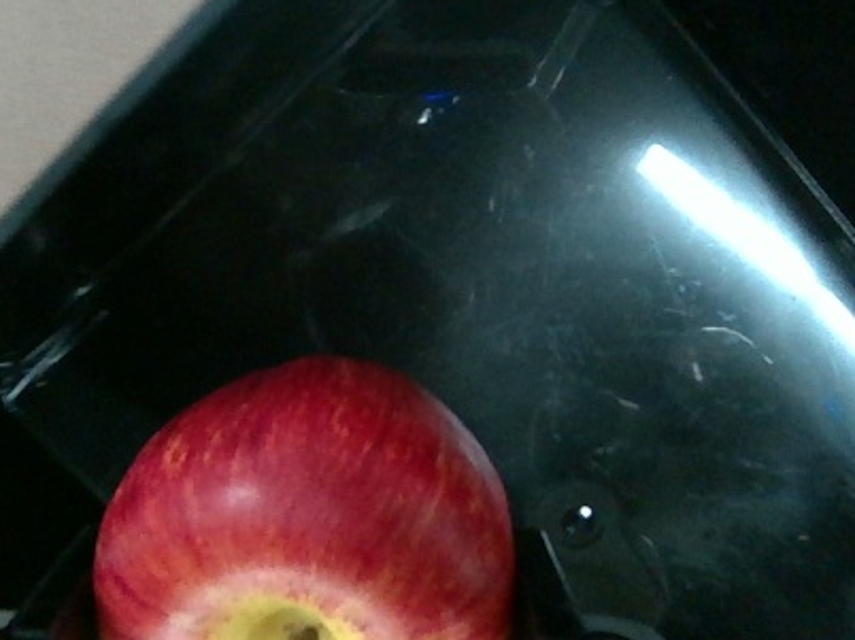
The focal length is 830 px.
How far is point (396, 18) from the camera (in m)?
0.217
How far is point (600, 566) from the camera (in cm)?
25.1
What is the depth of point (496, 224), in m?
0.228
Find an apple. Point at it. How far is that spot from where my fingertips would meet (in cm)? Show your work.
Where the fingertips would meet: pixel (312, 588), depth ~ 16.4 cm
Apple: pixel (303, 564), depth ~ 11.9 cm
Forward = object depth - fingertip depth = 11.9 - 16.4 = -4.5 cm
Right of the fingertips ~ 0.2 cm
Down from the fingertips ~ -2.1 cm
Distance = sqrt(forward**2 + right**2 + down**2) = sqrt((-4.5)**2 + 0.2**2 + (-2.1)**2) = 5.0 cm
